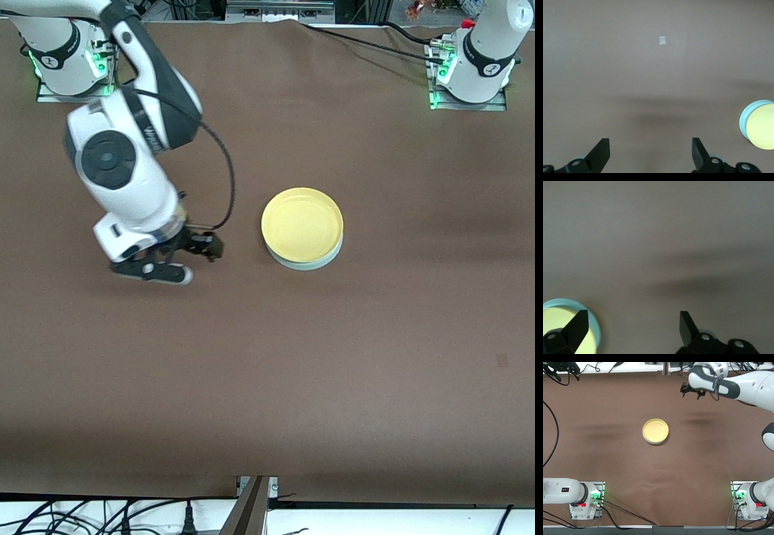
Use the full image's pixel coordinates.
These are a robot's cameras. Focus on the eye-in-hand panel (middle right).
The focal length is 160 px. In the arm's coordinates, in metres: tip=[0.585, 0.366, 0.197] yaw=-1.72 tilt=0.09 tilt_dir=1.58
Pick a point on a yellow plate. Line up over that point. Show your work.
Yellow plate: at (544, 328)
Spot straight below the gripper: (648, 272)
Offset right in the image ~ -0.254 m
Offset up in the image ~ -0.136 m
Image right, in the arm's axes = (cos(yaw), sin(yaw)) = (cos(-1.72), sin(-1.72)) = (-0.149, -0.989)
Image up, in the arm's axes = (-sin(yaw), cos(yaw)) = (0.989, -0.149)
Move = offset right * image right + offset up * image up = -0.254 * (-0.149, -0.989) + (-0.136) * (0.989, -0.149) = (-0.097, 0.271) m
New position = tip + move = (0.585, 0.366) + (-0.097, 0.271) = (0.488, 0.637) m
Distance to move = sqrt((-0.097)**2 + 0.271**2) = 0.288 m
Lined up to begin with (within 0.02 m)? 0.288 >= 0.02, so no
